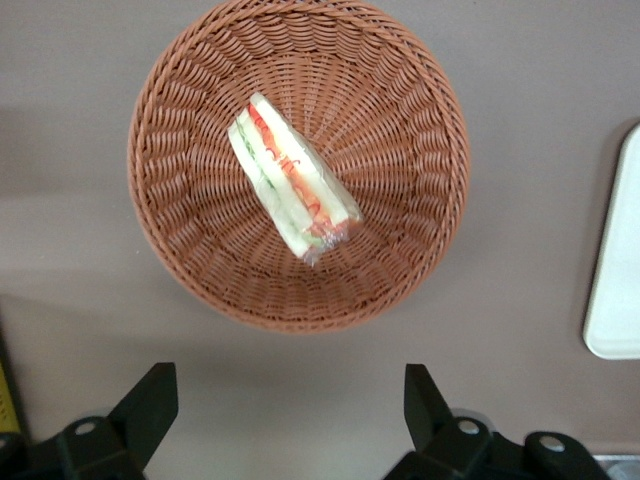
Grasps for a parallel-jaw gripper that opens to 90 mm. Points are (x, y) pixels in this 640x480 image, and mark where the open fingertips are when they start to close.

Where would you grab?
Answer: [[262, 224], [336, 162]]

